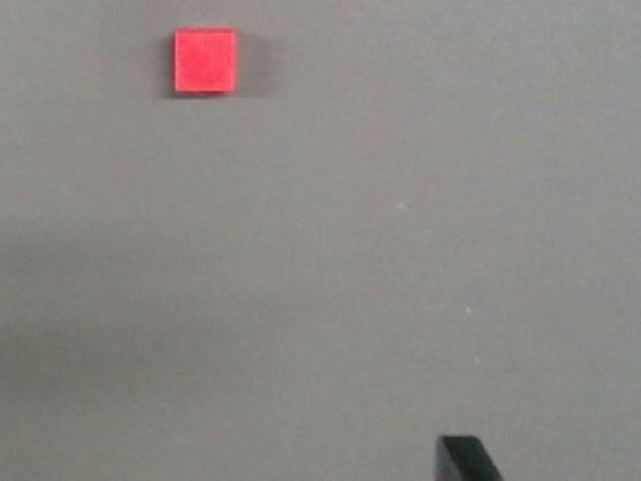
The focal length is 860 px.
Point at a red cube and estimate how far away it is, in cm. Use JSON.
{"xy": [205, 52], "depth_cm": 53.5}
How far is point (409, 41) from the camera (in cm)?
54.5
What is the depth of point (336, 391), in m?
0.592
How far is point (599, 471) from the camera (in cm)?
60.2
